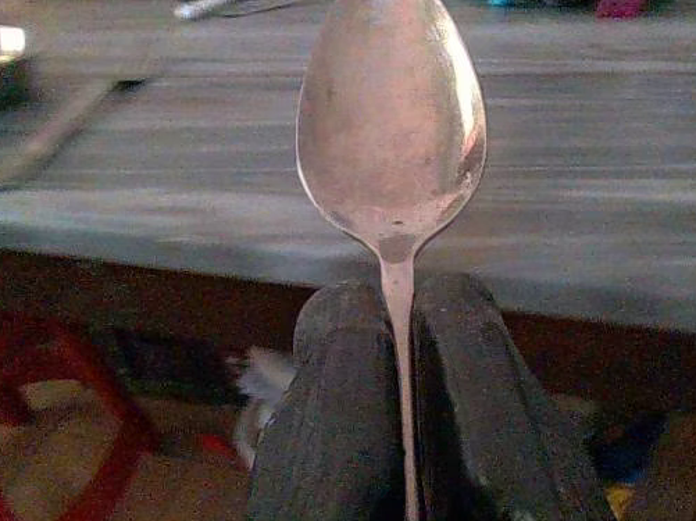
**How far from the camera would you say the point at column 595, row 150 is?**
Approximately 26.3 centimetres.

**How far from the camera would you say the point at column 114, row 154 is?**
Approximately 28.6 centimetres.

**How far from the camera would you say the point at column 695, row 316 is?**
Approximately 19.1 centimetres.

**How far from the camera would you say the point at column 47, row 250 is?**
Approximately 24.8 centimetres.

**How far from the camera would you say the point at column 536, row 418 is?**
Approximately 6.2 centimetres.

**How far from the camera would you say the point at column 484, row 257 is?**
Approximately 20.5 centimetres.

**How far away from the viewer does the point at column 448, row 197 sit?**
Approximately 12.3 centimetres.

